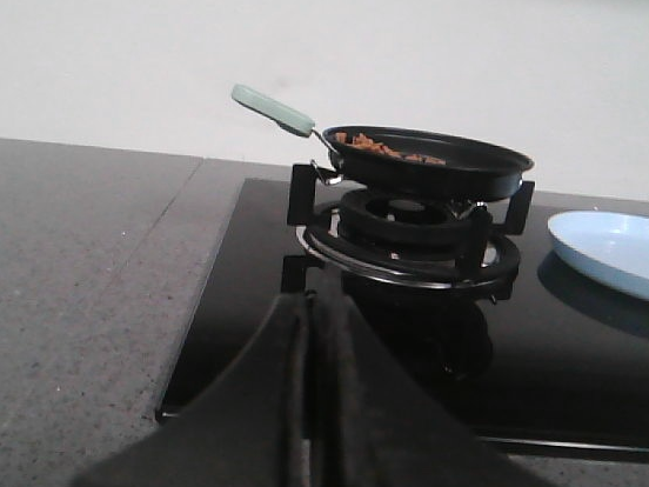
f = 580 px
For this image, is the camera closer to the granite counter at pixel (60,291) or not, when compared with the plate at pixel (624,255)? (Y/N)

Y

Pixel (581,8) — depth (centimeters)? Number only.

68

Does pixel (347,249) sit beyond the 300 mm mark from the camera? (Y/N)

Y

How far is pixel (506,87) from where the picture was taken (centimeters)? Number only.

71

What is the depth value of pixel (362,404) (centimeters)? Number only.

8

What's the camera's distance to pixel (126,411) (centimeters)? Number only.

26

